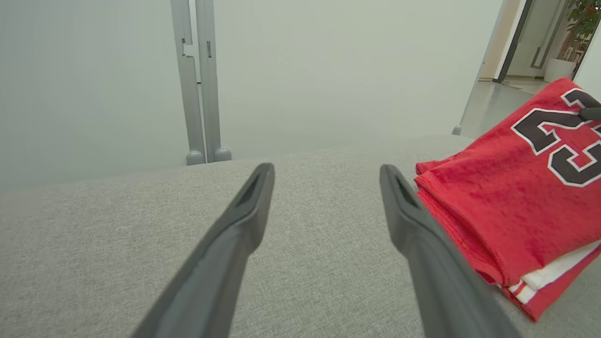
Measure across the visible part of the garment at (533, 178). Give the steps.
Real size ≈ 15.8 cm
Opposite edges: (492, 128), (598, 255)
Size in the image = √((598 - 492)² + (255 - 128)²) = 165 px
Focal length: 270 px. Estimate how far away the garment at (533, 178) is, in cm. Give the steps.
Distance = focal length · real size / size in the image = 270 · 15.8 / 165 = 25.9 cm
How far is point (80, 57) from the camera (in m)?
0.50
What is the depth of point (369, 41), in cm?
76.3
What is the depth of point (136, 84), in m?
0.56
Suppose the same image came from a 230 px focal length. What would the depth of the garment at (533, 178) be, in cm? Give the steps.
Distance = focal length · real size / size in the image = 230 · 15.8 / 165 = 22.0 cm
